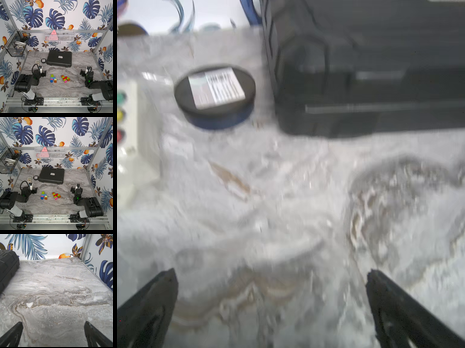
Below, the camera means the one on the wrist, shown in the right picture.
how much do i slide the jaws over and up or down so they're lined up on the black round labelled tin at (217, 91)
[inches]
Approximately 2.1 in to the left and 2.4 in up.

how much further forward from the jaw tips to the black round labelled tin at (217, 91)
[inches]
Something like 6.0 in.

